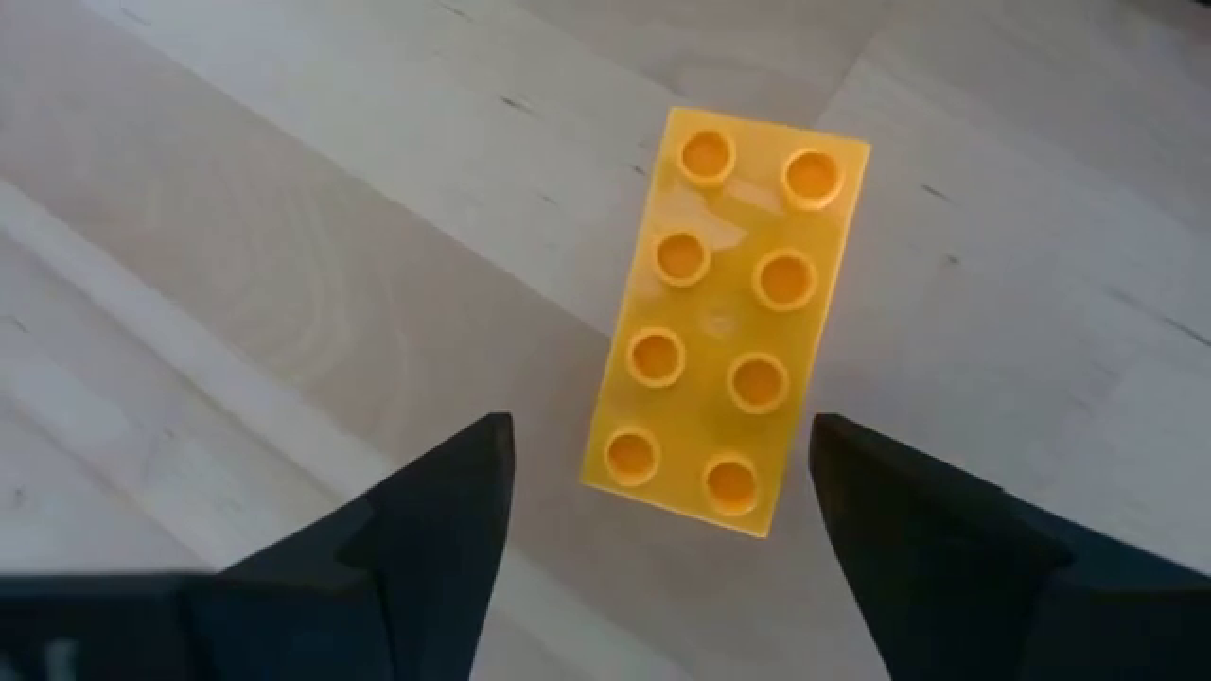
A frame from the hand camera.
> Looking at the yellow eight-stud block seen at (729, 324), how wide is it?
A: 1.6 centimeters B: 3.1 centimeters
B
> At what distance from the camera does the yellow eight-stud block seen at (729, 324) appear?
A: 20.4 centimeters B: 2.0 centimeters C: 9.4 centimeters D: 4.3 centimeters
C
> Along its longest axis, how long is the yellow eight-stud block seen at (729, 324)?
A: 3.1 centimeters B: 6.1 centimeters
B
